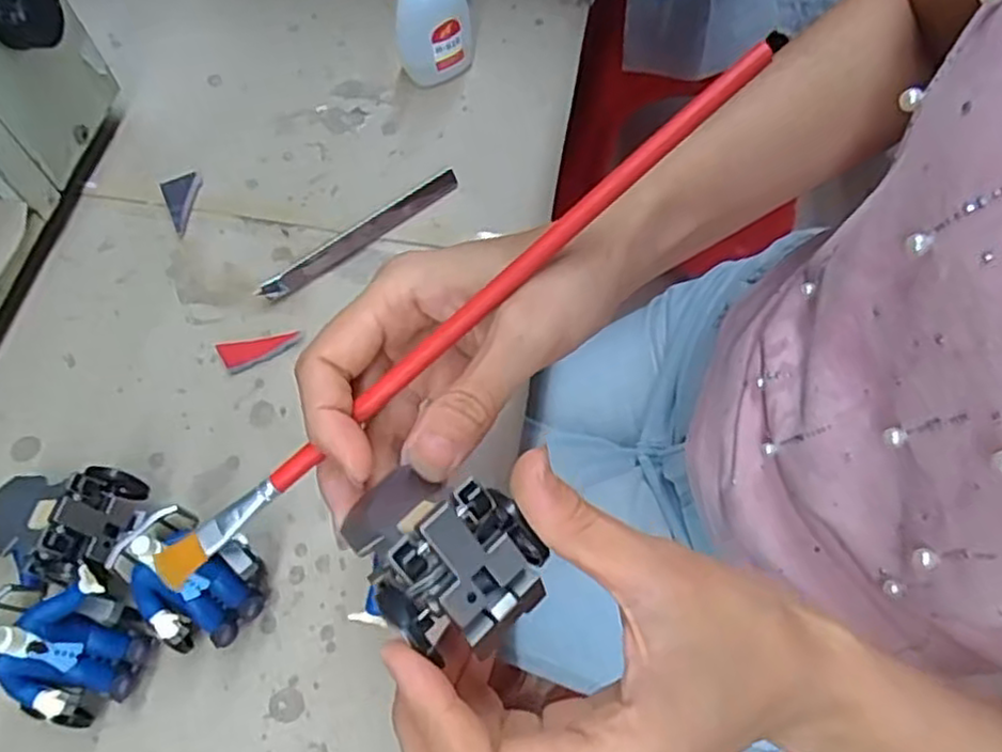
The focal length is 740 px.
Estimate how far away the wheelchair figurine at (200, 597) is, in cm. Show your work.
Edge pixels: (140, 512), (236, 636)
Physical size across the view ~ 6.4 cm
Size in pixels = sqrt((236 - 140)**2 + (636 - 512)**2) = 157 px
Distance from the camera = focal length * physical size / size in pixels = 740 * 6.4 / 157 = 30.2 cm
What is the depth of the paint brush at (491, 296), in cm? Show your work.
Edge pixels: (160, 579), (775, 36)
Physical size across the view ~ 26.7 cm
Size in pixels = sqrt((775 - 160)**2 + (579 - 36)**2) = 820 px
Distance from the camera = focal length * physical size / size in pixels = 740 * 26.7 / 820 = 24.1 cm
